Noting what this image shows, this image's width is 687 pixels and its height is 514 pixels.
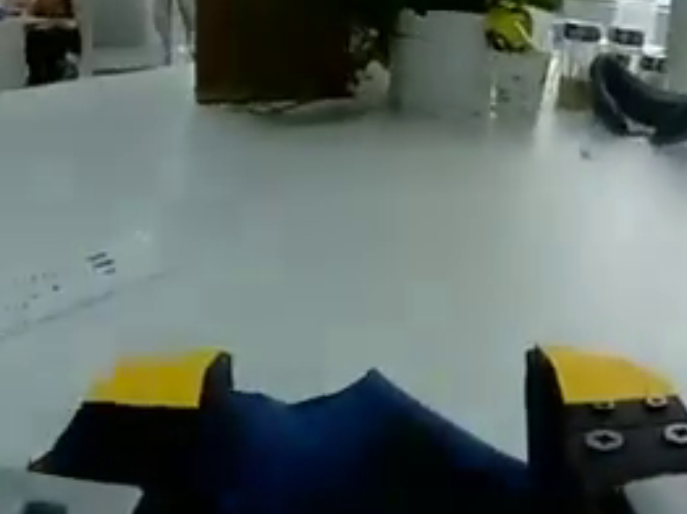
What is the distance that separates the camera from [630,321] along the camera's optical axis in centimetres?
26.6

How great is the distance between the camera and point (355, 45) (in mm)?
710

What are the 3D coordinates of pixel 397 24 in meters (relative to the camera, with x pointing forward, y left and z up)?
(0.615, -0.063, 0.276)

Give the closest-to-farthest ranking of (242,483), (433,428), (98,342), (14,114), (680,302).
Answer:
1. (242,483)
2. (433,428)
3. (98,342)
4. (680,302)
5. (14,114)

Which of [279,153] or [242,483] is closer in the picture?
[242,483]

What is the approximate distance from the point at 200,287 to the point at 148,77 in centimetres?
65.3

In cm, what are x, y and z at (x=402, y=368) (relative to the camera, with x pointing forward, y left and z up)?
(24.4, -2.5, -5.1)

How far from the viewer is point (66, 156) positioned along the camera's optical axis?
0.472 meters

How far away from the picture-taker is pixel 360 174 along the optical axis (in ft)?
1.527

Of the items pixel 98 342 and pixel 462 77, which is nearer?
pixel 98 342

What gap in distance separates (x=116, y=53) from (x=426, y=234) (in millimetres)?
2330

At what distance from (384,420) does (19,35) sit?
2668mm

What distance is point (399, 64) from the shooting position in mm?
643

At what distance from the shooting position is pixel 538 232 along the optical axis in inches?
14.41

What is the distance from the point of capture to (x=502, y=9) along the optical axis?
23.04 inches

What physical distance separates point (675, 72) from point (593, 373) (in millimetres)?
786

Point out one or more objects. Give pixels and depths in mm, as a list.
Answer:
- dark blue garment (368, 470): 179 mm
- round white table (578, 247): 341 mm
- brown board (268, 6): 643 mm

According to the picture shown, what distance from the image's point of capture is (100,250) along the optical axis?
12.68 inches
